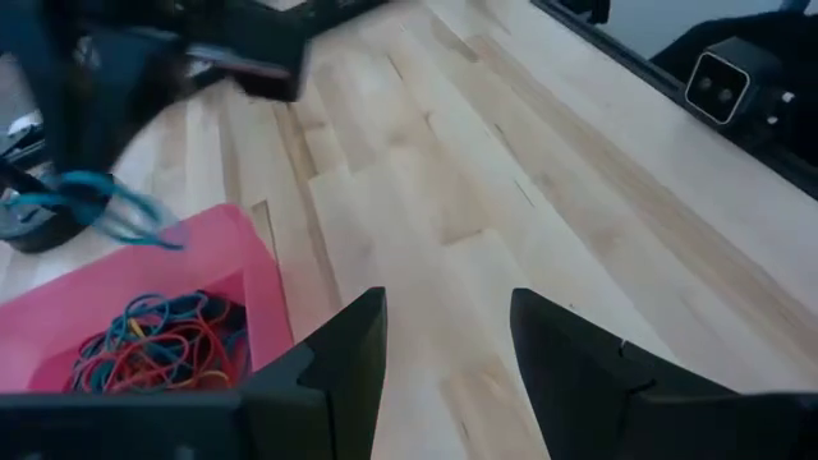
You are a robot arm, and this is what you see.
1. From the gripper's perspective, how far above or below its aim is the bright pink translucent bin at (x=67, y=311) (cm)? Positive means up.
-11.9
2. How far is the bright pink translucent bin laterally from where the fingertips are (cm)? Count right as positive.
-29.5
3. Give the along-axis distance from the fingertip plane to the bright pink translucent bin. Use cm.
19.7
